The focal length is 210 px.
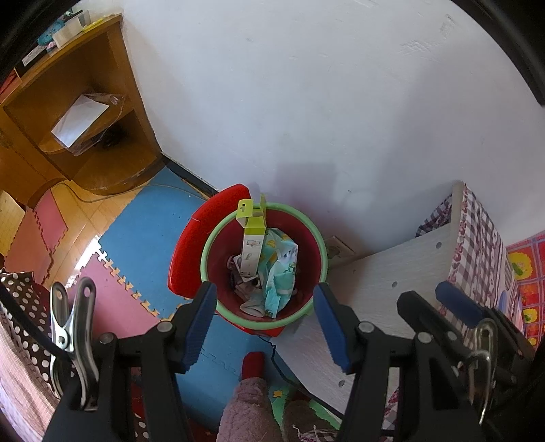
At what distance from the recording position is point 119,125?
0.836 meters

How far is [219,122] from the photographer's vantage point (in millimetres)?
460

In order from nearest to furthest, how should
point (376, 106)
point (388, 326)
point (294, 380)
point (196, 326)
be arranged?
point (196, 326) < point (376, 106) < point (388, 326) < point (294, 380)

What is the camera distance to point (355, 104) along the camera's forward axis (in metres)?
0.236

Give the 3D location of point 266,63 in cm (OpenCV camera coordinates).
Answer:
(0.3, -26.8, 25.1)

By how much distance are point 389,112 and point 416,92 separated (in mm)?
54

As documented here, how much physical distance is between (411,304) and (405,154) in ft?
0.803

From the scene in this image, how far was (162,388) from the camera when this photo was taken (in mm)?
45

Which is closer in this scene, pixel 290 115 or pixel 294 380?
pixel 290 115

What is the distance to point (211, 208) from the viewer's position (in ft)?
1.360

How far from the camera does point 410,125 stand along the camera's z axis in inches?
8.01

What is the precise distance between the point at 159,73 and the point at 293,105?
40.1 centimetres

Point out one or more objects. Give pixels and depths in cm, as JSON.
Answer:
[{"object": "tall lime-and-white carton", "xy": [253, 243], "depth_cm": 42.7}, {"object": "red trash bin", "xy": [306, 245], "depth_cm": 45.3}, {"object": "white wall", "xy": [306, 85], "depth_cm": 25.5}, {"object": "crumpled teal printed wrapper", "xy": [280, 272], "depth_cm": 39.5}]

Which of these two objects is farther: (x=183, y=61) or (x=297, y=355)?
(x=297, y=355)

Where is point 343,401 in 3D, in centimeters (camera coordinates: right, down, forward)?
(11.8, 25.4, 22.0)

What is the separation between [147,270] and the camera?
31.39 inches

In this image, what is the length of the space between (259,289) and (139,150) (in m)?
0.872

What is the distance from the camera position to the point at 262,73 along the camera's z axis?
0.276m
